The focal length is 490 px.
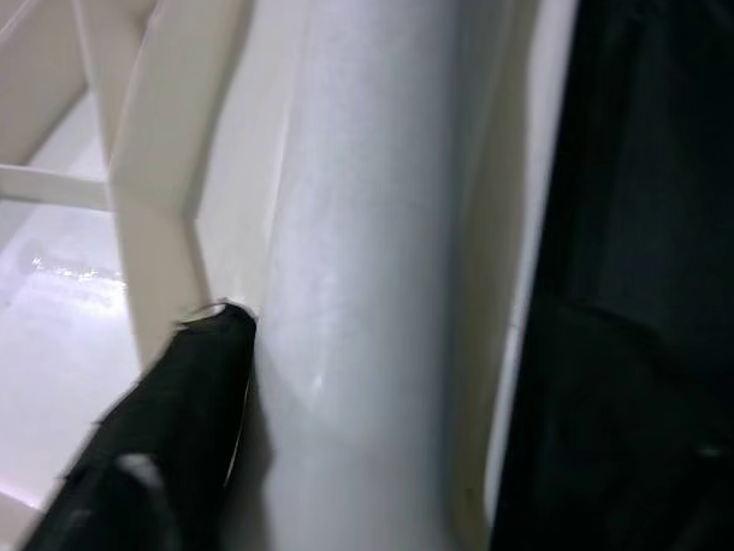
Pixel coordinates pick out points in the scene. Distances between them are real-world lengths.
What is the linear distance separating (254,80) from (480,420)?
0.477 ft

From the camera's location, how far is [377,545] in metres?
0.066

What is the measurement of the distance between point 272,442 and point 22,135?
0.649 ft

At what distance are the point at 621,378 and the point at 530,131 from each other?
54mm

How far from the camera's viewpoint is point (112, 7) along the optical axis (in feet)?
0.587

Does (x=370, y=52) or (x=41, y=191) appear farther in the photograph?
(x=41, y=191)

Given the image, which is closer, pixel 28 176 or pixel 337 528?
pixel 337 528

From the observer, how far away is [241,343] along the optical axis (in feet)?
0.261

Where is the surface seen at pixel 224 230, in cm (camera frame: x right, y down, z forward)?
(-4.9, -1.5, 16.7)

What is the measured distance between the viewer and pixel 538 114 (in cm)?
10.3

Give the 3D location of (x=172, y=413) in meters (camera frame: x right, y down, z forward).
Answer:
(-0.025, 0.018, 0.062)

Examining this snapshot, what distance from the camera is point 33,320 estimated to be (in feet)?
0.619

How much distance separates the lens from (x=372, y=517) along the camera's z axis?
6.7 centimetres

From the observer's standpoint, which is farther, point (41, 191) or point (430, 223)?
point (41, 191)

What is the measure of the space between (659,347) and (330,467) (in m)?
0.052

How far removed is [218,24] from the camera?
0.180 meters

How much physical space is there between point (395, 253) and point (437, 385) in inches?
0.85

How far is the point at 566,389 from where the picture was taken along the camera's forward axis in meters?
0.078

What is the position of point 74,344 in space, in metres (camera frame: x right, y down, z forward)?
(-0.109, 0.026, 0.179)

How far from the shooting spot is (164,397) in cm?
6.5
